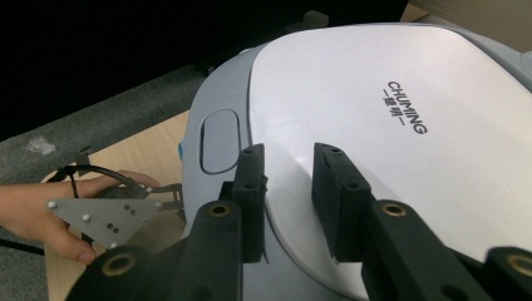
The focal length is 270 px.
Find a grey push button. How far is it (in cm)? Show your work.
Position in the image: (220, 134)
Edge pixels: (202, 141), (239, 141)
Size in pixels = 239 − 202 = 37 px
Real size ≈ 2.0 cm
Distance = focal length × real size / size in pixels = 270 × 2.0 / 37 = 14.6 cm
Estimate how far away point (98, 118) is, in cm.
149.9
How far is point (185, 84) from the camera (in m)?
1.62
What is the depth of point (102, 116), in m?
1.51
